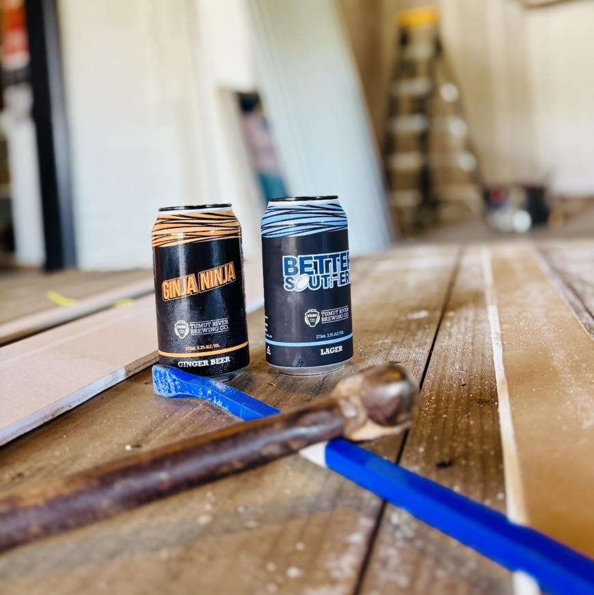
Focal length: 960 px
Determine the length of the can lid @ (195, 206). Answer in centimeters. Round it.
5
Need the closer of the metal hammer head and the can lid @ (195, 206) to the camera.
metal hammer head
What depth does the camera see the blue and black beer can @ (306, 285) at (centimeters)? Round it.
73
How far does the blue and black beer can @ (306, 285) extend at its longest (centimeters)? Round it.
14
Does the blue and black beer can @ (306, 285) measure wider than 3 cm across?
Yes.
